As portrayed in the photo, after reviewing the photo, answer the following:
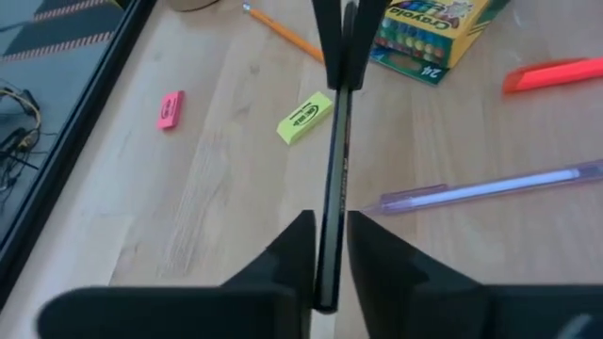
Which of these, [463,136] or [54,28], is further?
[54,28]

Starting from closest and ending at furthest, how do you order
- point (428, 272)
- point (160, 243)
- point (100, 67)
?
point (428, 272), point (160, 243), point (100, 67)

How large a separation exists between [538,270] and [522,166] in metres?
0.062

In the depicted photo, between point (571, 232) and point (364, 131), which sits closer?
point (571, 232)

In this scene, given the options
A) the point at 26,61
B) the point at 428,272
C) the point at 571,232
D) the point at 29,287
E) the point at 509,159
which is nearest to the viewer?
the point at 428,272

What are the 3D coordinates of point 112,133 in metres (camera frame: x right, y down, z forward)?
(-0.210, -0.043, 0.333)

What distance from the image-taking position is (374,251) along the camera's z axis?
75mm

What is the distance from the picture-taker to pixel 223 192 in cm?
24.8

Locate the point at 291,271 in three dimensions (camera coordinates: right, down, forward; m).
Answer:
(-0.003, 0.021, 0.064)

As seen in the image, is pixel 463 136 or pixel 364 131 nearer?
pixel 463 136

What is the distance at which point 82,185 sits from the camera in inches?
12.23

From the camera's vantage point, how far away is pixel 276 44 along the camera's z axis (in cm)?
31.0

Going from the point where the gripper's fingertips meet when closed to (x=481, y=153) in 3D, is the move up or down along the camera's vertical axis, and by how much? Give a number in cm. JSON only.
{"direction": "up", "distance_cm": 3.1}

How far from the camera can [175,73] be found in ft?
1.134

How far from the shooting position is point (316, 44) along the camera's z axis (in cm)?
29.1

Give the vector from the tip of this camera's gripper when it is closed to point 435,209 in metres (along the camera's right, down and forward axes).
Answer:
(0.072, 0.004, 0.079)

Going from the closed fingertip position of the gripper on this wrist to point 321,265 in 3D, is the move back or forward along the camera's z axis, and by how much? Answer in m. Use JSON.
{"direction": "back", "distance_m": 0.024}

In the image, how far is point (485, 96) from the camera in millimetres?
212

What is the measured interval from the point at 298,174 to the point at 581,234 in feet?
0.559

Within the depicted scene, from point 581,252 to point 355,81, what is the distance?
14.8 cm

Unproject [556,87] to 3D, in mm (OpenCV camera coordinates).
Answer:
(166, -56, 198)

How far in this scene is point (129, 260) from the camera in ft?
0.813

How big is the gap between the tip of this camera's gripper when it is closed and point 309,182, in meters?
0.117

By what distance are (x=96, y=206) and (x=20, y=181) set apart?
2143mm

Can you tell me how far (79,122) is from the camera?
33.8 cm

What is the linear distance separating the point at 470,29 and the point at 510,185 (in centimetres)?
12.0

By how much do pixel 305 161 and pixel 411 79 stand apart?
0.345 ft
